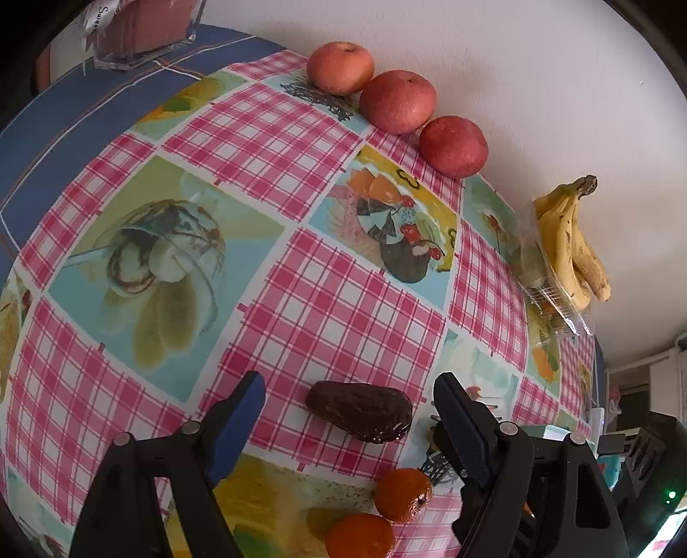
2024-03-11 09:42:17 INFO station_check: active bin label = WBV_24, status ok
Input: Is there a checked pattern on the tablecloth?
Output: Yes, the tablecloth has a checked pattern.
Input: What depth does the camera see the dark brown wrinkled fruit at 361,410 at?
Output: 4.7 inches
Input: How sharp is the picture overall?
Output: Fairly clear, slightly soft.
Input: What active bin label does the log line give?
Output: The active bin label is WBV_24.
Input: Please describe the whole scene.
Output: A table covered with a pink and white checked cloth printed with food pictures stands against a pale wall. Three reddish round fruits sit along the back edge, bananas are in a clear container on the right, and two orange fruits and a dark brown wrinkled item lie near the front. The dark fingers of a gripper reach in from the bottom of the view.
